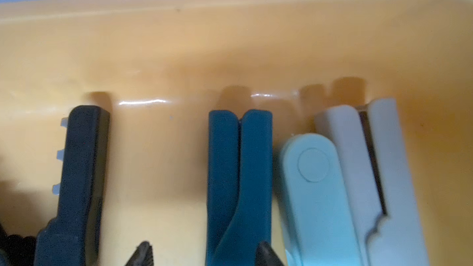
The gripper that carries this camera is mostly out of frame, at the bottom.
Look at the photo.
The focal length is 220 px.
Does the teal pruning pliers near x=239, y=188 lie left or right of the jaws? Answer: Right.
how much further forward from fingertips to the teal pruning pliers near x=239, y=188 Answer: 2.6 cm.
